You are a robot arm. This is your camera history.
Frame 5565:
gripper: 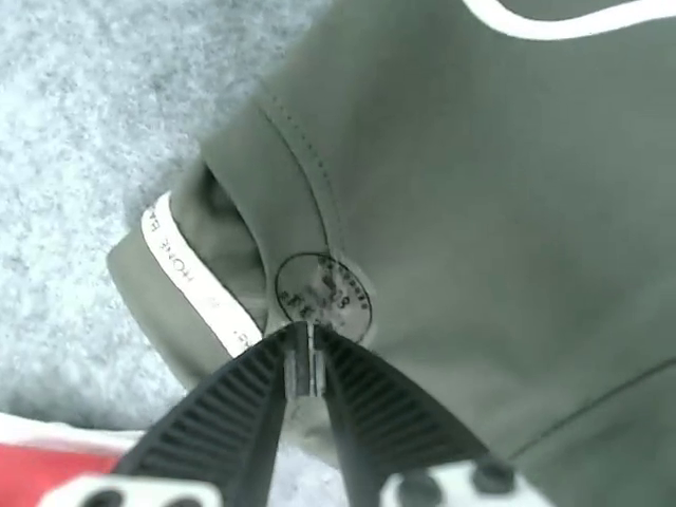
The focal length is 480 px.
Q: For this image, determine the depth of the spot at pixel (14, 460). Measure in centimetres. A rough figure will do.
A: 15
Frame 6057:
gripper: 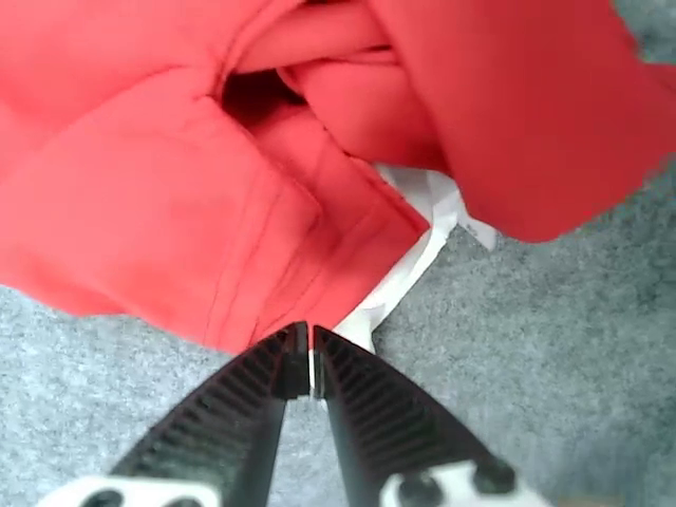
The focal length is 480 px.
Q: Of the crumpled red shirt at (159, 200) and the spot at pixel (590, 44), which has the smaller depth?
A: spot at pixel (590, 44)
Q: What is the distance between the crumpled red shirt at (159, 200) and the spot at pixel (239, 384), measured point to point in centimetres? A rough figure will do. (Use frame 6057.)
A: 6
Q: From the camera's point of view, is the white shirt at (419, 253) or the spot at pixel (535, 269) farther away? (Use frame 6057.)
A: spot at pixel (535, 269)
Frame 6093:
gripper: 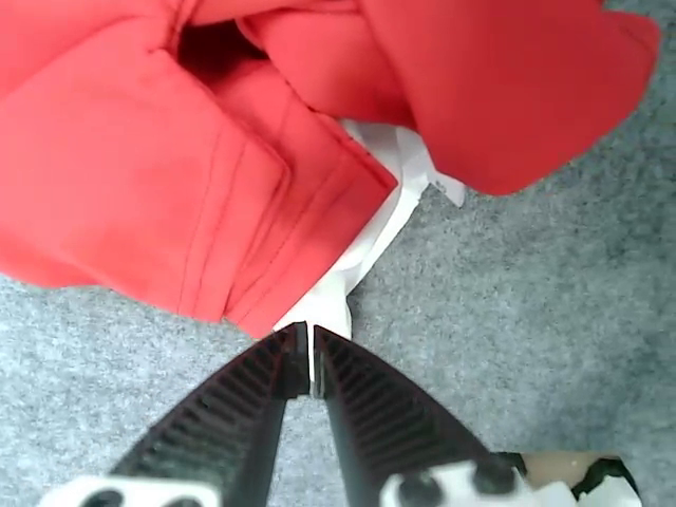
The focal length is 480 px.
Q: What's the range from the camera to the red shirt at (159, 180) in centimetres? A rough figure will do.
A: 13
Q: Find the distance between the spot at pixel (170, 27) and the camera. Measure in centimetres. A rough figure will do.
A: 10
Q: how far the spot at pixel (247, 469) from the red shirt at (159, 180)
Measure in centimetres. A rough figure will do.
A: 8
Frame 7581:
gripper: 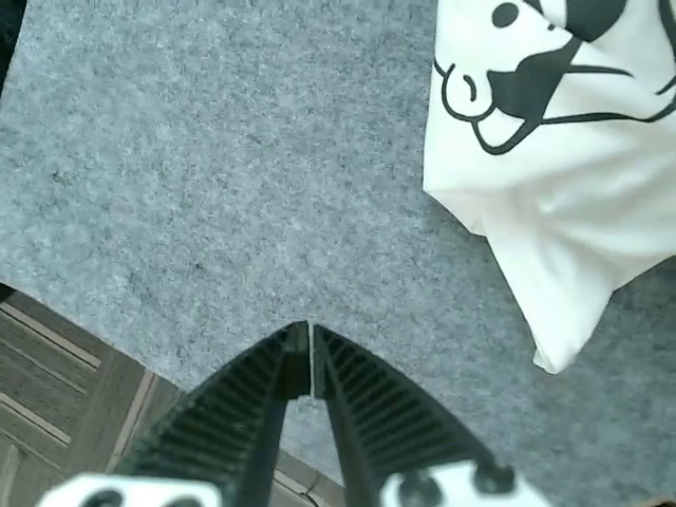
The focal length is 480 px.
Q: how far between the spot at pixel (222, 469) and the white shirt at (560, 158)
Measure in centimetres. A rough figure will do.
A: 17
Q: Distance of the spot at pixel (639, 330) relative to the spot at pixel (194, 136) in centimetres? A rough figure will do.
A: 25
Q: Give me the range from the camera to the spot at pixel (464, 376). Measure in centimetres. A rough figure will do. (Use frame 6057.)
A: 21
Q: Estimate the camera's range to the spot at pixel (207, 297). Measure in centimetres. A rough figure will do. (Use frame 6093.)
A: 18
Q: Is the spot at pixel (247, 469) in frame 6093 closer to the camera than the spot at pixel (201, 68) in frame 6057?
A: yes
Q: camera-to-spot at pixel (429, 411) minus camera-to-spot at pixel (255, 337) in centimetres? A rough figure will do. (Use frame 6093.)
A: -11
